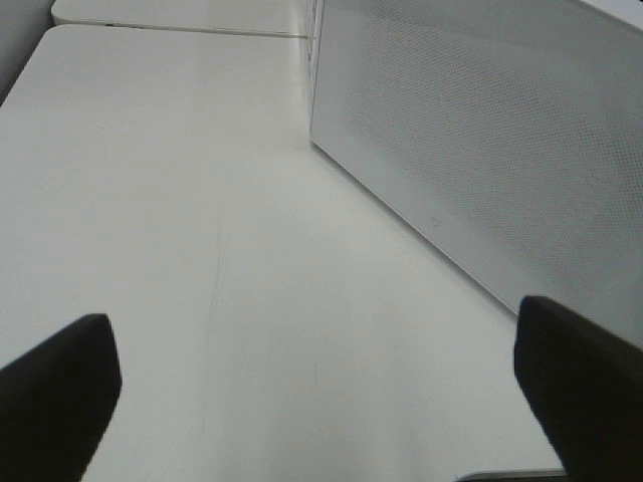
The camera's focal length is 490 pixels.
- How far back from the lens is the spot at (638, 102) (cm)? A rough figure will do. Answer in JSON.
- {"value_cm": 27}
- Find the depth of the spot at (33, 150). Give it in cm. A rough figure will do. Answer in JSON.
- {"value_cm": 50}
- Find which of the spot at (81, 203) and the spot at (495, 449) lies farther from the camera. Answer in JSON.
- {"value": "spot at (81, 203)"}
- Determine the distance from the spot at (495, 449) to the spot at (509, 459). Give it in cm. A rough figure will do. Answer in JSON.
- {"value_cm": 1}
